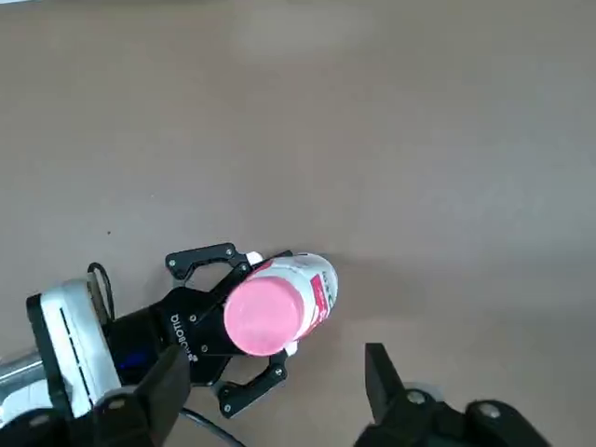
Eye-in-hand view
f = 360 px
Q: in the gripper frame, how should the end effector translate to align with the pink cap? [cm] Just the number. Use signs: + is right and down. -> -1.0, -0.7
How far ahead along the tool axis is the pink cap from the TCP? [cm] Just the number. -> 2.9
